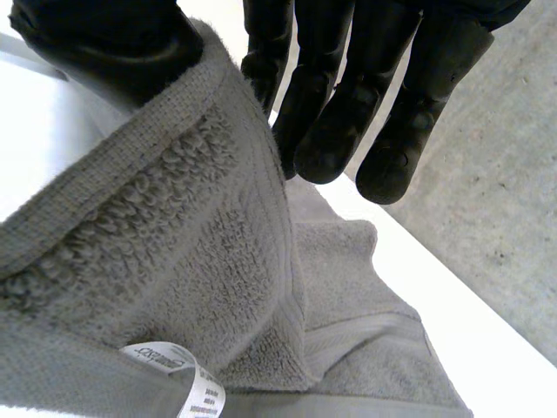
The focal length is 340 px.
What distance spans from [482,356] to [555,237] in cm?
23.4

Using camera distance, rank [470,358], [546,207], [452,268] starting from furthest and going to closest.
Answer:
[452,268], [546,207], [470,358]

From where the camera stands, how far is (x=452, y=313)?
488 millimetres

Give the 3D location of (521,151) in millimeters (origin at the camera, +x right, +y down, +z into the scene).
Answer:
(400, -88, 552)

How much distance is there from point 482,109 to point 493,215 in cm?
18.6

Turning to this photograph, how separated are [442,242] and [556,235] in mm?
165

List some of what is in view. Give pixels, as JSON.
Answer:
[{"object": "small white printed label", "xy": [207, 395]}]

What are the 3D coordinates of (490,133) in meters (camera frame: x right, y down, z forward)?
(0.369, -0.124, 0.583)

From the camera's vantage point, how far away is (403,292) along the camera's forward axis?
45.7 centimetres

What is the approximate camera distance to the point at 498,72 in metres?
0.578

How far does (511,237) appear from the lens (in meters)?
0.558

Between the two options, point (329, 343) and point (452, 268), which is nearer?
point (329, 343)

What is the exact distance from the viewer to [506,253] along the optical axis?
562mm

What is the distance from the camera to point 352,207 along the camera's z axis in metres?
0.623

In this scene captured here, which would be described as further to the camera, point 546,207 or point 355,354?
point 546,207

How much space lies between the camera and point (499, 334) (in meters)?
0.509

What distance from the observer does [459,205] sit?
0.613m

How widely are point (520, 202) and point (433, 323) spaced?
0.899ft
